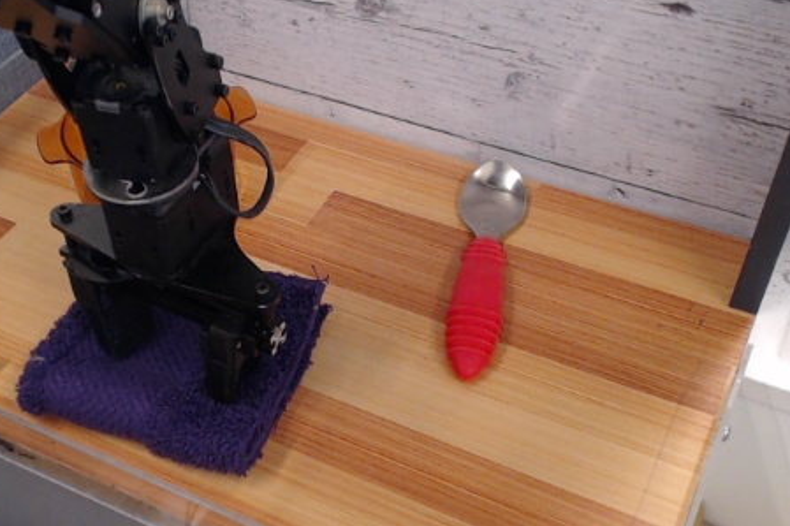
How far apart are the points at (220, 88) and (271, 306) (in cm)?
7.8
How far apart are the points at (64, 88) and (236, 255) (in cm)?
8.9
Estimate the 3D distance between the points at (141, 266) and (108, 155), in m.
0.053
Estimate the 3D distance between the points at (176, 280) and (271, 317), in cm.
3.7
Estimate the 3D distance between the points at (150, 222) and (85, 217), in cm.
5.8
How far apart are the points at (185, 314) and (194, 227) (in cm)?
4.2
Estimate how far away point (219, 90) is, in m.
0.363
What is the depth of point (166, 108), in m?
0.331
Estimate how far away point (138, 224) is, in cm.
37.4
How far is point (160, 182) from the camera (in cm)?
35.5
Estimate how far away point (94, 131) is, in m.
0.346
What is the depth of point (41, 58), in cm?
33.1
